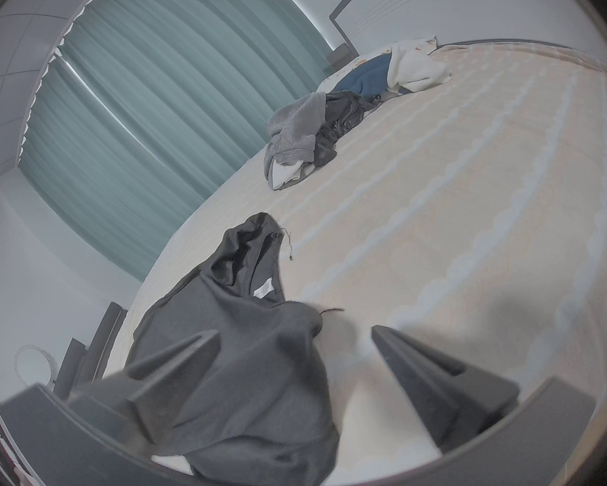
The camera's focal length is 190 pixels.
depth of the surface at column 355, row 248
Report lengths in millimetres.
183 millimetres

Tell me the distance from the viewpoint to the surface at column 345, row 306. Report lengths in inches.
6.0 inches

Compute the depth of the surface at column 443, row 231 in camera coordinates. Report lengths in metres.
0.133 metres

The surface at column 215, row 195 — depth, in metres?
1.092 metres

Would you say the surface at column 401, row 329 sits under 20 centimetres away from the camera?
yes

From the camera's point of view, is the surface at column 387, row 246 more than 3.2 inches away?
yes

